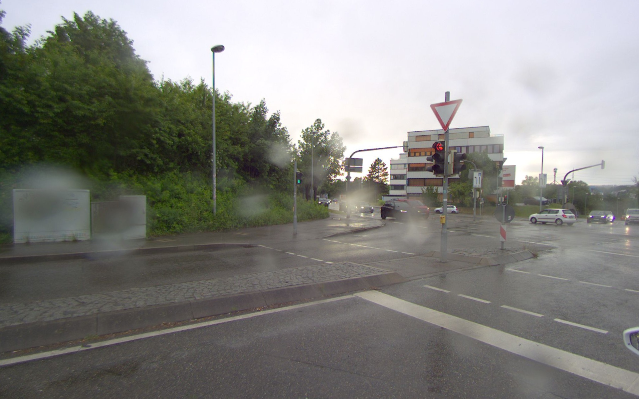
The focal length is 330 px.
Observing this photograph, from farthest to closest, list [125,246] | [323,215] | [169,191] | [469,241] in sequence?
[323,215] → [169,191] → [469,241] → [125,246]

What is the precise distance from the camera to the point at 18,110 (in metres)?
11.8

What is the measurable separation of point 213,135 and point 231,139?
3169 mm

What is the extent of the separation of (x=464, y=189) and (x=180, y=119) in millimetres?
51841

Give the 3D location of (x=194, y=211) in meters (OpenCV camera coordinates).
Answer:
(-5.49, 0.42, 14.10)

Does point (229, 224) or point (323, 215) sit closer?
point (229, 224)

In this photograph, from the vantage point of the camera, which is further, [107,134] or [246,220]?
[246,220]

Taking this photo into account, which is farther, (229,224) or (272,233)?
(229,224)

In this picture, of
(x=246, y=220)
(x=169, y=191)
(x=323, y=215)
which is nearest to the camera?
(x=169, y=191)

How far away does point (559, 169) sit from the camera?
35.6 meters

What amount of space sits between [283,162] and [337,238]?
14.6 meters

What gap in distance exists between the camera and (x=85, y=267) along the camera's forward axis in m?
10.4

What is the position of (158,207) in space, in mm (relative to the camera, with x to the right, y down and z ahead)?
(-6390, 214, 12817)

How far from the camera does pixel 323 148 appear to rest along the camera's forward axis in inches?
1853

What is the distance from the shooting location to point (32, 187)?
1104 centimetres

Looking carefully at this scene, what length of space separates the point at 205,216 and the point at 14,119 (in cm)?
748

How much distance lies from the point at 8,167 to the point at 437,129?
14.9 meters

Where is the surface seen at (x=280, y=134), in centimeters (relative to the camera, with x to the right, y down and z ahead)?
(-313, -483, 2439)

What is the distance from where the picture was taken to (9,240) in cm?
942

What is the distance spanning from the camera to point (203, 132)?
18551 millimetres

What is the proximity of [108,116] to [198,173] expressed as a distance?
6050 millimetres

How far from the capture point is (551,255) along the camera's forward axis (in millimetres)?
9630

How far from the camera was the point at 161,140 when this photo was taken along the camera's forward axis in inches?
593
